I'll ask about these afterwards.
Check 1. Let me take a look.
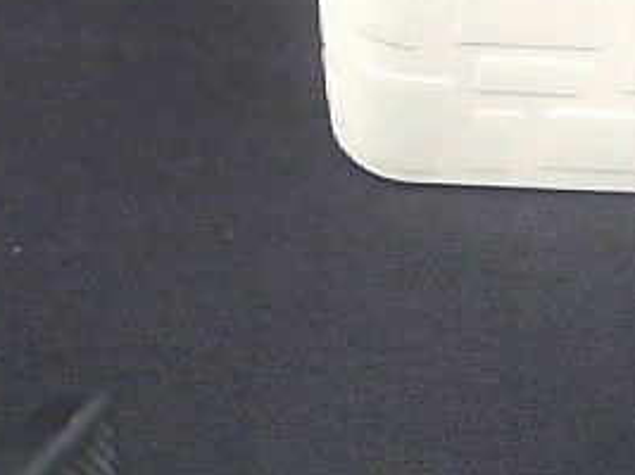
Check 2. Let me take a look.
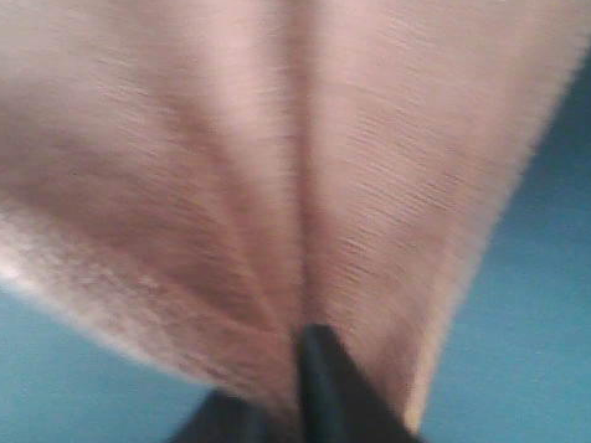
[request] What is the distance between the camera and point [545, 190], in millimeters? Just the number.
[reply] 184
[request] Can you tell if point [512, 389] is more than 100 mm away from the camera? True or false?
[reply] true
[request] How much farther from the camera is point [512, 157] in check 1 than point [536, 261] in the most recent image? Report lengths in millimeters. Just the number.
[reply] 227
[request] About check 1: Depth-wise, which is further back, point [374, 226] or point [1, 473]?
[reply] point [374, 226]
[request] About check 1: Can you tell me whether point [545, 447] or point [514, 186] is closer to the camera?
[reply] point [545, 447]
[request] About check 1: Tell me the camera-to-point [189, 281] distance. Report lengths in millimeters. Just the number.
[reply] 422
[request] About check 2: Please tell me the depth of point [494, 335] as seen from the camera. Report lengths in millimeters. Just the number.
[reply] 206
